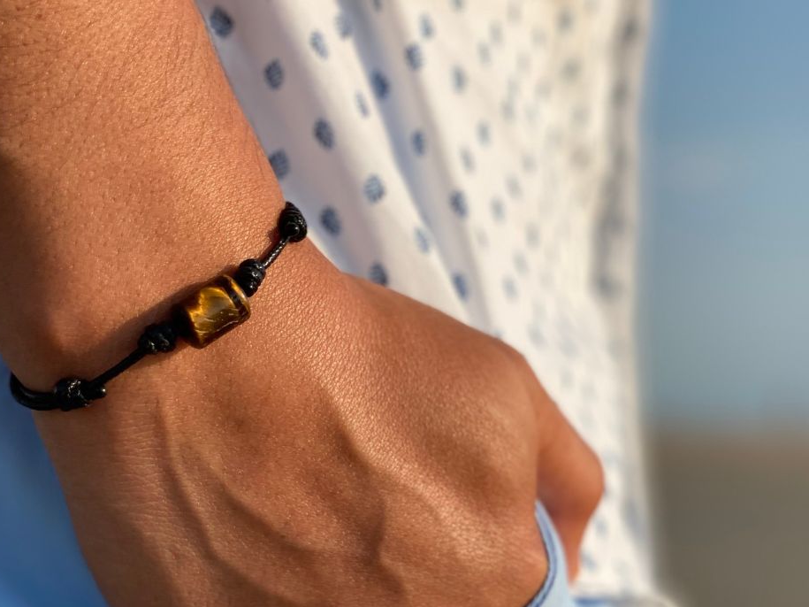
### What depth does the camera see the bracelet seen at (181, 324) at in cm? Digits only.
28.6

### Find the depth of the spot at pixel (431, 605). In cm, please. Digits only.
32.1

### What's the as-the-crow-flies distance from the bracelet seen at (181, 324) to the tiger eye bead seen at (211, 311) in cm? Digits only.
0.6

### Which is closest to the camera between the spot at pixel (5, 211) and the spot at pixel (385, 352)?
spot at pixel (5, 211)

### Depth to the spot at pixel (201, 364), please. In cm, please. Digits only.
29.7

